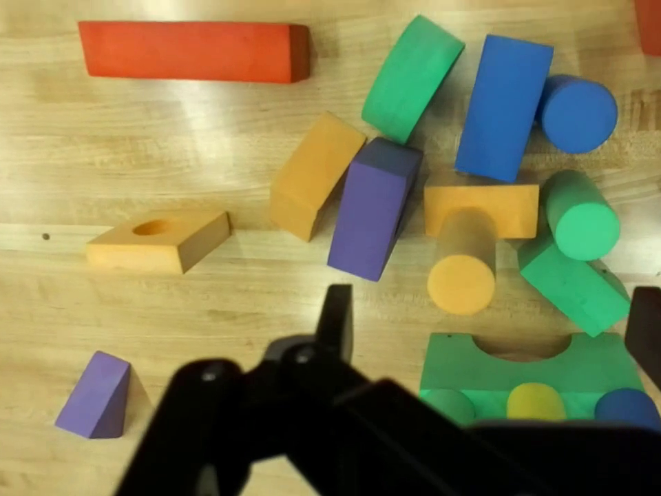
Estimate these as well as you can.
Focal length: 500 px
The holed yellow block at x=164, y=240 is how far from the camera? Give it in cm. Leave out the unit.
36
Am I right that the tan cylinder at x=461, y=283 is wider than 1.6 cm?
yes
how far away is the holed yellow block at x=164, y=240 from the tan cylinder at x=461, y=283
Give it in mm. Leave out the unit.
220
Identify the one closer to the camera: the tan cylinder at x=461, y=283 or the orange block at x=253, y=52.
tan cylinder
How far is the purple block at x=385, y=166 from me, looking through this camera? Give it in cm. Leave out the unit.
31
